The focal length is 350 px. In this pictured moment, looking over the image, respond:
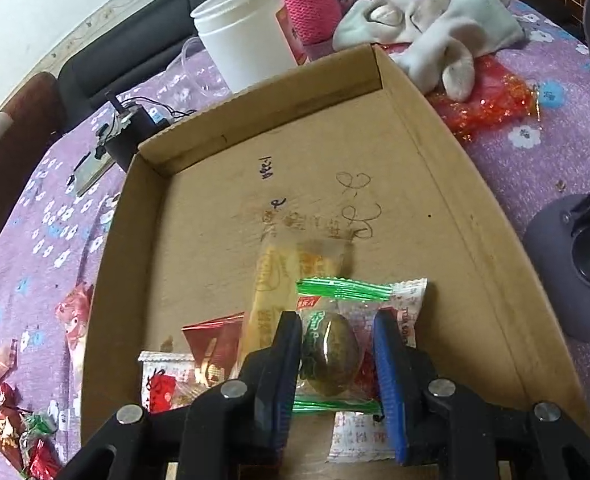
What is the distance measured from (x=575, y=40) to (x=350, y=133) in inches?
9.54

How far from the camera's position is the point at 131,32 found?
116.6 centimetres

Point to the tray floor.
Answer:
(453, 198)

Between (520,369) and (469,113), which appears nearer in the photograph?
(520,369)

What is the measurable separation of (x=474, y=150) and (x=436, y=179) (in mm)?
38

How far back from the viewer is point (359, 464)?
0.116 metres

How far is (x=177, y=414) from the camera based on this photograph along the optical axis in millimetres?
76

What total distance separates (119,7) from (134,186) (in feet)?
5.254

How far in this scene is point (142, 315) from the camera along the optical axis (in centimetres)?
21.1

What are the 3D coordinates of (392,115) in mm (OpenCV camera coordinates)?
(64, -83, 217)

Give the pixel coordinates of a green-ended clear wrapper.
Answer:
(331, 353)

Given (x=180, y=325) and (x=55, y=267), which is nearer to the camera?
(x=180, y=325)

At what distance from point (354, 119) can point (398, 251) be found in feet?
0.365

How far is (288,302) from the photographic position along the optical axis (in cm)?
15.1

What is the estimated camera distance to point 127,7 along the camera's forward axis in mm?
1236

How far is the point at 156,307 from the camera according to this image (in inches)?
8.22

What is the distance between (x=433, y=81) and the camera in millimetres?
216

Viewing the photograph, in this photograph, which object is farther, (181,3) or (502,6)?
(181,3)

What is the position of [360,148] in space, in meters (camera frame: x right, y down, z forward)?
(0.040, -0.057, 0.210)
